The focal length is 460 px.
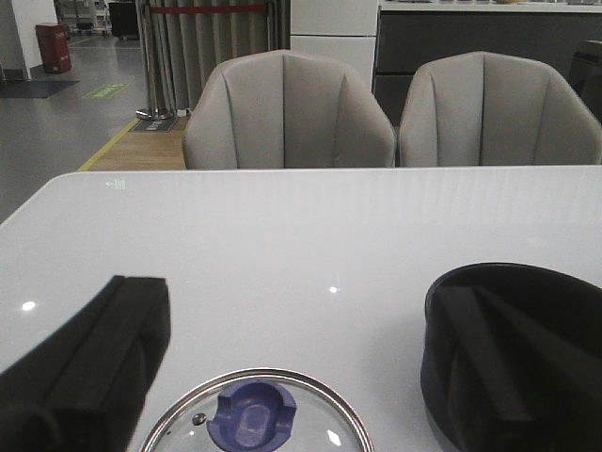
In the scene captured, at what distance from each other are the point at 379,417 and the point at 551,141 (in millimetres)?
990

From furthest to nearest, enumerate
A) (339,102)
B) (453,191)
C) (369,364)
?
(339,102) > (453,191) > (369,364)

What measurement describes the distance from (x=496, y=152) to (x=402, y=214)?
61.1 cm

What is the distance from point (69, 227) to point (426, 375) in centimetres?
52.4

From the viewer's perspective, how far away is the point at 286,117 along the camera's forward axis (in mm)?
1165

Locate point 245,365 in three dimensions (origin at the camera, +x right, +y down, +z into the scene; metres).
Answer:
(-0.052, 0.149, 0.429)

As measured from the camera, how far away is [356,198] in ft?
2.52

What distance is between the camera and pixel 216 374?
0.42m

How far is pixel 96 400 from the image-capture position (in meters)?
0.08

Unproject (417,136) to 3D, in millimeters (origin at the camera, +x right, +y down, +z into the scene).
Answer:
(275, -164, 1101)

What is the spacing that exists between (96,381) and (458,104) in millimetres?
1207

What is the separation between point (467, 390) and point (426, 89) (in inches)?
44.59

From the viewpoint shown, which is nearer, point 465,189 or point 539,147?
point 465,189

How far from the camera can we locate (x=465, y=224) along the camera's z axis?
688mm

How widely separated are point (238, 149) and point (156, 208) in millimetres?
444

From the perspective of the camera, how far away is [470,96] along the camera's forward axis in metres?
1.18

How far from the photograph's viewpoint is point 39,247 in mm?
610

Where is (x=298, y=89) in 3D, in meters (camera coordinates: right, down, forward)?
(-0.008, -0.286, 1.149)

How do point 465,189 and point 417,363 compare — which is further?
point 465,189

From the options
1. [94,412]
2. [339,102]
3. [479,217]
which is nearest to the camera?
[94,412]

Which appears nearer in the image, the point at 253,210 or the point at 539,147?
the point at 253,210

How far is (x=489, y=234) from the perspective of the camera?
663 mm

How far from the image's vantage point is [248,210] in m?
0.72
